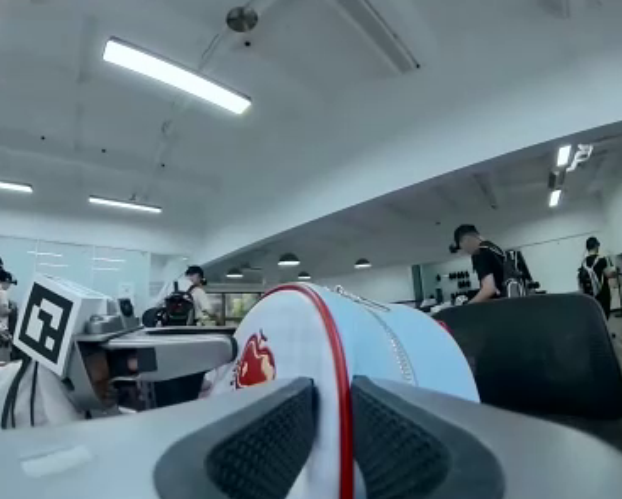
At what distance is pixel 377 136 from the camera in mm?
2475

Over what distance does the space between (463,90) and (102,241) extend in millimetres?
6372

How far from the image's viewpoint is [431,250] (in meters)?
4.725

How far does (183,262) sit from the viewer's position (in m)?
5.427

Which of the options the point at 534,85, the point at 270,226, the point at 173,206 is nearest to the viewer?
the point at 534,85

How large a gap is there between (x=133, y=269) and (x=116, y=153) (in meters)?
2.318

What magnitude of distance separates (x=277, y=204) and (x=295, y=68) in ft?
5.818

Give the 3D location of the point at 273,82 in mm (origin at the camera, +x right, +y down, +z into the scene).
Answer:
(-451, -1907, 2633)

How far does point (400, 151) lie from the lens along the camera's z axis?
2.267m

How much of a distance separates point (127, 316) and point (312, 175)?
9.994ft

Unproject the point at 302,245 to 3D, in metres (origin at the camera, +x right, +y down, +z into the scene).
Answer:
(-0.187, -0.091, 5.542)

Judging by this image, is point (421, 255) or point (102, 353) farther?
point (421, 255)

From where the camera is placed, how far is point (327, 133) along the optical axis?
2986 mm

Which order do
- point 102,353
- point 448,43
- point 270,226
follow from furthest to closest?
1. point 270,226
2. point 448,43
3. point 102,353

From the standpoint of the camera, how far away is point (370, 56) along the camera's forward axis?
2260 millimetres

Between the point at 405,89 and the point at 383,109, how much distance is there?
0.310 metres

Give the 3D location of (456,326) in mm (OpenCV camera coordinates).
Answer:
(250, 134, 392)

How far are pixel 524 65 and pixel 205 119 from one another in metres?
3.651

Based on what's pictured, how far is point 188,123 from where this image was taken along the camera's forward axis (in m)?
3.231

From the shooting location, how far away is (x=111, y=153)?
3593 mm

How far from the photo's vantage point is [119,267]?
15.221ft

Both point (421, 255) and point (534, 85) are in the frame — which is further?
point (421, 255)

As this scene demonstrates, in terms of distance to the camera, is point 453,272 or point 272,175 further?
point 453,272
